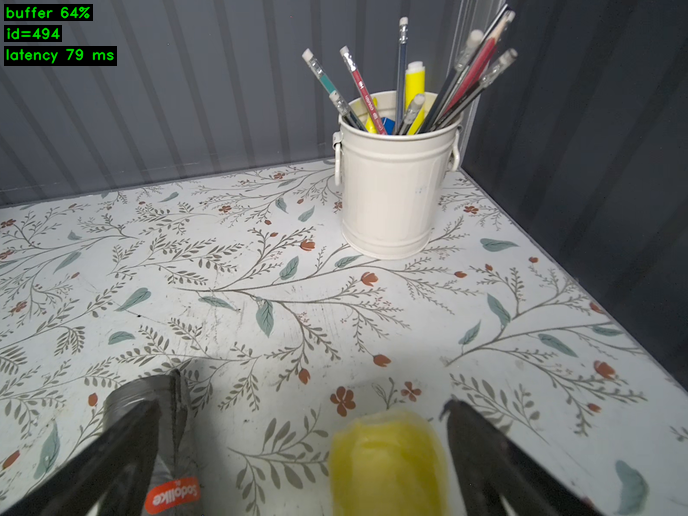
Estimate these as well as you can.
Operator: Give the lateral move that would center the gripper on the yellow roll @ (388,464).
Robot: right by 38 mm
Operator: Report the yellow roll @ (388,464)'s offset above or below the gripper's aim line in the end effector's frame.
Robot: down by 53 mm
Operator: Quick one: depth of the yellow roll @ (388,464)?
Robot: 133 mm
